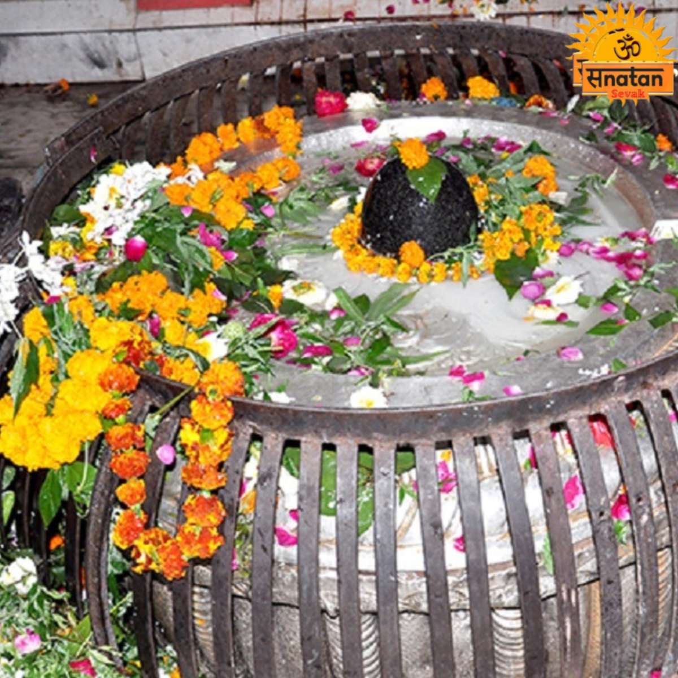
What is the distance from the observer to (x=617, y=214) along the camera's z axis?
11.8ft

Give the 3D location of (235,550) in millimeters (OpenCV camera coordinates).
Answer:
(-238, 487, 2848)

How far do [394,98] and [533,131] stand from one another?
655 millimetres

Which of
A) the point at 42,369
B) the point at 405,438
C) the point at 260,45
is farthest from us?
the point at 260,45

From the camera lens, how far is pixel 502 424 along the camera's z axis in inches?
95.5

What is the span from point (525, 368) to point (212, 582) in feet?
2.89

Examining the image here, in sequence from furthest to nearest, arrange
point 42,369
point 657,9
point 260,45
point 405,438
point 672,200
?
point 657,9
point 260,45
point 672,200
point 42,369
point 405,438

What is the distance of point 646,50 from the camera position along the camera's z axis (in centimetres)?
462

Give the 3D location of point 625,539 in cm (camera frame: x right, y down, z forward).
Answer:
(66, 46, 285)

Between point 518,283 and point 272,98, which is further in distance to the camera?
point 272,98

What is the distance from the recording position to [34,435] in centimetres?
275

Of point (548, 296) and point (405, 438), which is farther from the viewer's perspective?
point (548, 296)

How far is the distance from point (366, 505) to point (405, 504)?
11 centimetres

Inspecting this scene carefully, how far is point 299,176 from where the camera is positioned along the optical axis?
12.9ft

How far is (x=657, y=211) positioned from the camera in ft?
11.3

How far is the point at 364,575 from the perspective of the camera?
9.15 ft

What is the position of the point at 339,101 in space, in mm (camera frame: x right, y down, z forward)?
(3, -799, 4164)

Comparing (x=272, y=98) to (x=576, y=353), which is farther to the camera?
(x=272, y=98)

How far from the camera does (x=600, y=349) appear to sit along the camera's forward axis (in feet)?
9.76

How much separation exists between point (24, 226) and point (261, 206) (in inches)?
28.9

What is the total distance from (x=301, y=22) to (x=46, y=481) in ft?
14.5

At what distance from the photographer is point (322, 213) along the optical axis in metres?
3.76

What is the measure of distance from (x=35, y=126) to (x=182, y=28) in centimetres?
99
